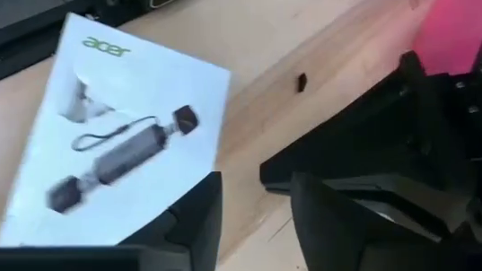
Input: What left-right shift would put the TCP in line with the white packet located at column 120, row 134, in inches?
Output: 2.6 inches to the left
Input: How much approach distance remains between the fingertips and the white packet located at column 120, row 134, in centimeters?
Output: 3.9 centimeters
